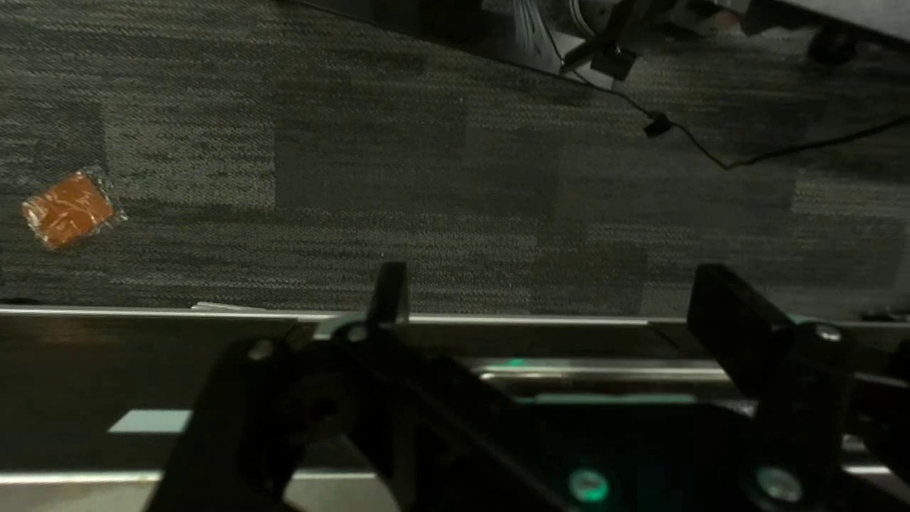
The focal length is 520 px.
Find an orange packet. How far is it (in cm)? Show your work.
Pixel: (69, 210)
Endpoints: (32, 231), (109, 190)
Size in pixels = sqrt((109 - 32)^2 + (231 - 190)^2) = 87 px
True size ≈ 15.3 cm
Depth = focal length * true size / size in pixels = 520 * 15.3 / 87 = 91.4 cm
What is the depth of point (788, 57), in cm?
86.9
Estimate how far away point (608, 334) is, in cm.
76.0
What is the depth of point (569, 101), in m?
0.87
